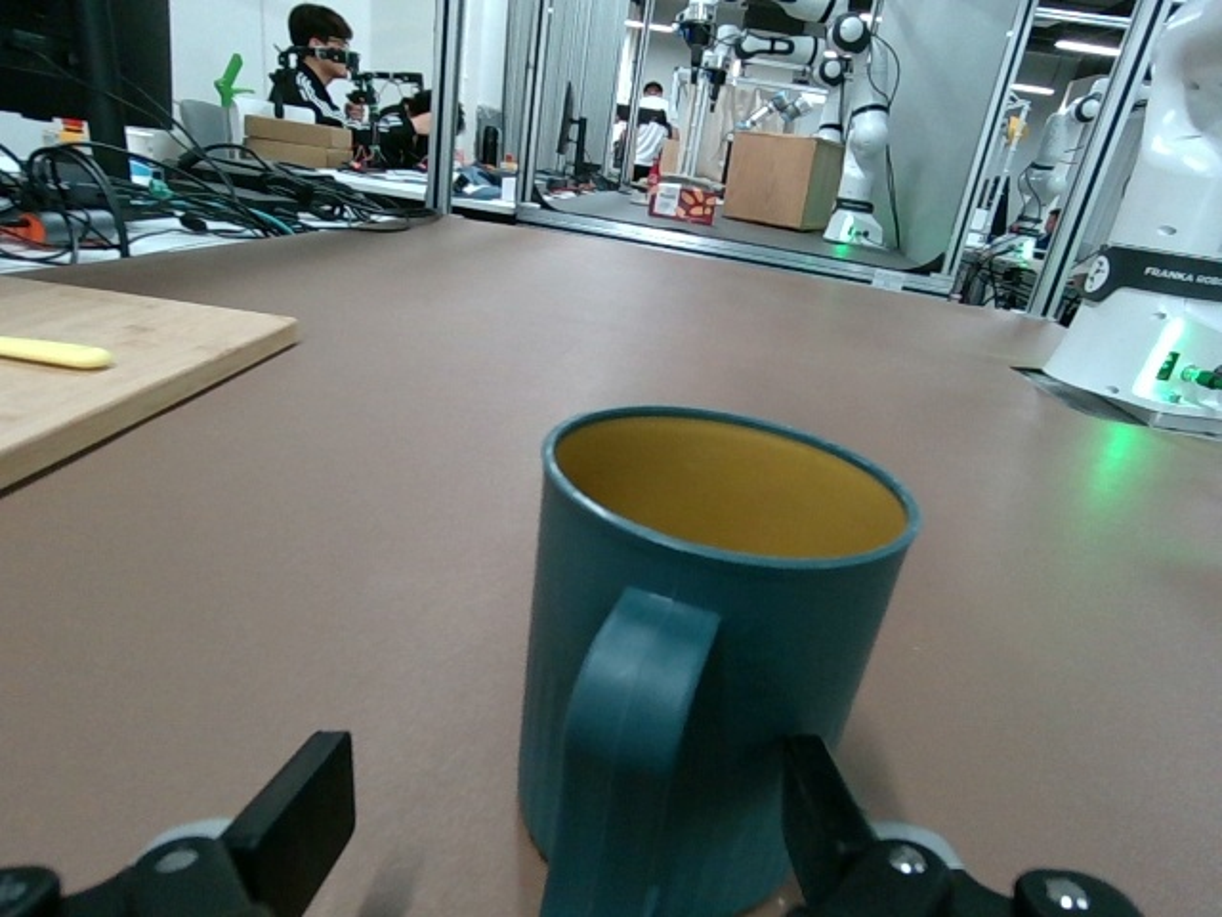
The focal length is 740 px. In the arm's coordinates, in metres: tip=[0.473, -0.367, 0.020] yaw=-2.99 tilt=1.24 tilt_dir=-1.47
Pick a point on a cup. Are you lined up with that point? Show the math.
Cup: at (718, 562)
Going straight down, the gripper lands at: (570, 746)
Error right in the picture ≈ 0.021 m
Error up in the picture ≈ -0.016 m (measured parallel to the ground, though from here the point appears above the landing spot)
Picture right, in the arm's axes = (cos(yaw), sin(yaw)) = (cos(-2.99), sin(-2.99)) = (-0.989, -0.151)
Picture up, in the arm's axes = (-sin(yaw), cos(yaw)) = (0.151, -0.989)
Move = error right * picture right + error up * picture up = 0.021 * (-0.989, -0.151) + (-0.016) * (0.151, -0.989) = (-0.023, 0.013) m
Goal = tip + move = (0.473, -0.367) + (-0.023, 0.013) = (0.450, -0.354) m
Length of the move = sqrt((-0.023)^2 + 0.013^2) = 0.026 m
Lined up (within 0.02 m)? 0.026 >= 0.02, so no
